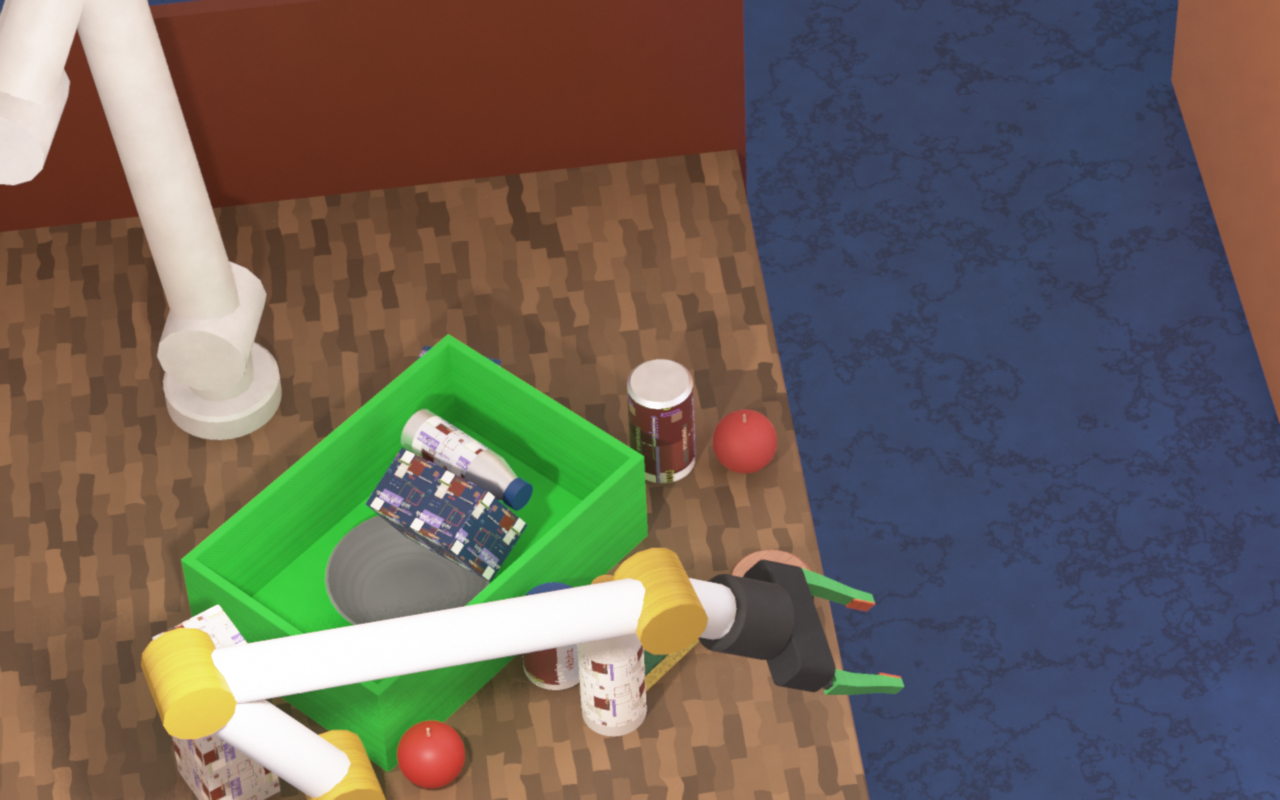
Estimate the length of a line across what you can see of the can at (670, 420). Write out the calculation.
Physical size ~ 6.4 cm
Edges: (629, 422), (693, 420)
Size in the image = sqrt((693 - 629)**2 + (422 - 420)**2) = 64 px
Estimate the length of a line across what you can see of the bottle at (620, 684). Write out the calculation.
Physical size ~ 6.1 cm
Edges: (580, 688), (644, 683)
Size in the image = sqrt((644 - 580)**2 + (688 - 683)**2) = 64 px
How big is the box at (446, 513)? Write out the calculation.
Physical size ~ 14.6 cm
Edges: (381, 479), (512, 548)
Size in the image = sqrt((512 - 381)**2 + (548 - 479)**2) = 148 px
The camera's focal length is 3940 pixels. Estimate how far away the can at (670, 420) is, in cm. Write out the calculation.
Depth = focal length * physical size / size in the image = 3940 * 6.4 / 64 = 394.0 cm
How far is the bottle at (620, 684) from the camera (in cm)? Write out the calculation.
Depth = focal length * physical size / size in the image = 3940 * 6.1 / 64 = 375.5 cm
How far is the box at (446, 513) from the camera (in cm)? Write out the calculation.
Depth = focal length * physical size / size in the image = 3940 * 14.6 / 148 = 388.7 cm
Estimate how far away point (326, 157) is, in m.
4.24
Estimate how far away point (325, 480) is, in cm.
390.7
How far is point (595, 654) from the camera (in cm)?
368.9
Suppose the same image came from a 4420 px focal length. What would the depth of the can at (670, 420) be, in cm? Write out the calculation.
Depth = focal length * physical size / size in the image = 4420 * 6.4 / 64 = 442.0 cm
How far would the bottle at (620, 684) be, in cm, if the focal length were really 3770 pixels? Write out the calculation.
Depth = focal length * physical size / size in the image = 3770 * 6.1 / 64 = 359.3 cm
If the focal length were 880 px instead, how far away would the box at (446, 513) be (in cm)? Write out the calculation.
Depth = focal length * physical size / size in the image = 880 * 14.6 / 148 = 86.8 cm
